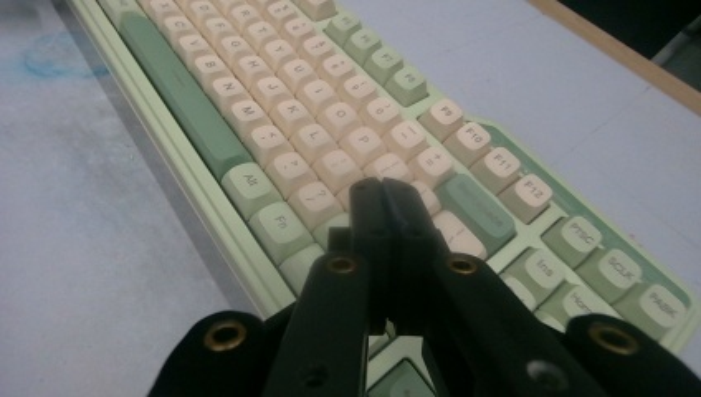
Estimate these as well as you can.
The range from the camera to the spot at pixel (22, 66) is 19.7 cm.
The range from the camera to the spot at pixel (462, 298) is 6.3 cm.
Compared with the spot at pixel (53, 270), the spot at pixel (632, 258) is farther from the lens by 2.1 cm.
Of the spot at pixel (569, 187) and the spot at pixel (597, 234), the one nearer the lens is the spot at pixel (597, 234).
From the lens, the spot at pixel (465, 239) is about 14.9 cm away.
